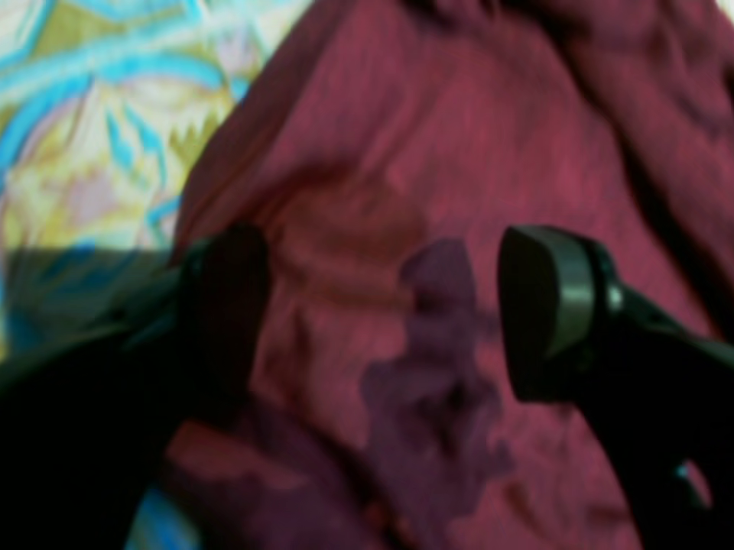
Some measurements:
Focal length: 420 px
In this image, the depth of point <323, 53> is roughly 12.3 cm.
The distance separating point <349, 260> and point <323, 53> is roughly 6.2 cm.
The distance from the camera to point <444, 429> is 13.1 cm.
From the look of it, point <310, 33> is 12.5 cm from the camera.
From point <444, 429> to point <12, 156> it is 13.9 cm.
From where the picture was taken, point <12, 156> is about 10.8 cm away.
The distance from the camera to point <349, 260> is 11.5 cm.
Point <102, 222> appears at a camera distance of 11.3 cm.
